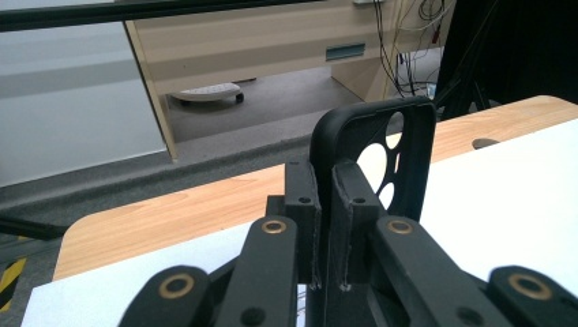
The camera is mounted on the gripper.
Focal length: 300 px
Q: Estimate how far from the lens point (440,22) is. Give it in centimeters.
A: ~151.7 cm
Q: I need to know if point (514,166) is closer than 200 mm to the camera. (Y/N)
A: N
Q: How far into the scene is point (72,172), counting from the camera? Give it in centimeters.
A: ~125.1 cm
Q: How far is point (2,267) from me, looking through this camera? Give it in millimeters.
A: ~1011 mm
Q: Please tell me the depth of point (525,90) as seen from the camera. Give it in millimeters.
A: ~1330 mm
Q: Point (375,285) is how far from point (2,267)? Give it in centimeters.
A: ~141.5 cm
